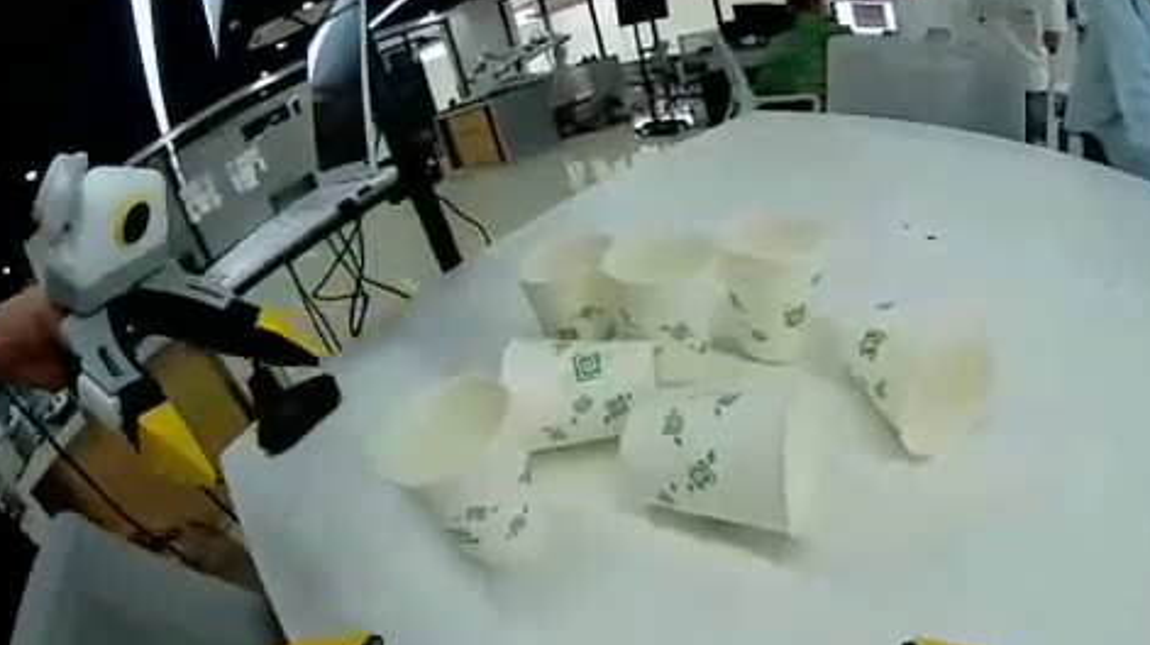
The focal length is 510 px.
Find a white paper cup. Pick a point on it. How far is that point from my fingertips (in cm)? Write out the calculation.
Where the fingertips would meet: pixel (683, 600), depth ≈ 12.8 cm
White paper cup: pixel (728, 455), depth ≈ 21.2 cm
Forward = object depth - fingertip depth = 21.2 - 12.8 = 8.4 cm
Right of the fingertips ≈ 2.6 cm
Down from the fingertips ≈ -2.8 cm
Distance = sqrt(forward^2 + right^2 + down^2) = sqrt(8.4^2 + 2.6^2 + (-2.8)^2) = 9.2 cm
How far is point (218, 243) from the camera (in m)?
3.76
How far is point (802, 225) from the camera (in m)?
0.32
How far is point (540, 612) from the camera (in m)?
0.24
